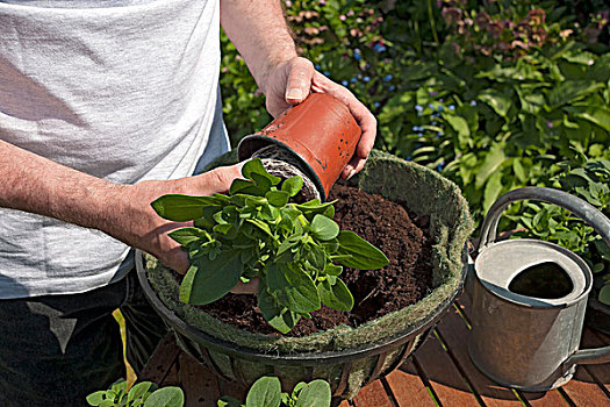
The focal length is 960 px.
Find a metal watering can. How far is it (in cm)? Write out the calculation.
Pixel: (531, 301)
Opposite edges: (524, 390), (540, 187)
Apparent size = sqrt((540 - 524)^2 + (390 - 187)^2) = 204 px
Real size ≈ 23.3 cm
Distance = focal length * real size / apparent size = 960 * 23.3 / 204 = 109.6 cm
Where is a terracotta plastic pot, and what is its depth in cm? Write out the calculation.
Pixel: (311, 138)
Opposite edges: (244, 137), (359, 138)
Apparent size = sqrt((359 - 244)^2 + (138 - 137)^2) = 115 px
Real size ≈ 12.9 cm
Distance = focal length * real size / apparent size = 960 * 12.9 / 115 = 107.7 cm
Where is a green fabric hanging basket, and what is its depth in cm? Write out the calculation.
Pixel: (336, 343)
Opposite edges: (199, 359), (471, 231)
Apparent size = sqrt((471 - 199)^2 + (359 - 231)^2) = 301 px
Real size ≈ 31.3 cm
Distance = focal length * real size / apparent size = 960 * 31.3 / 301 = 99.8 cm
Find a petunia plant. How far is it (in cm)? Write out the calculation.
Pixel: (266, 247)
Opposite edges: (155, 209), (387, 263)
Apparent size = sqrt((387 - 155)^2 + (263 - 209)^2) = 238 px
Real size ≈ 22.6 cm
Distance = focal length * real size / apparent size = 960 * 22.6 / 238 = 91.2 cm
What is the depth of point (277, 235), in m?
0.894
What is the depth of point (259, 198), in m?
0.892
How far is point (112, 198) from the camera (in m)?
1.004
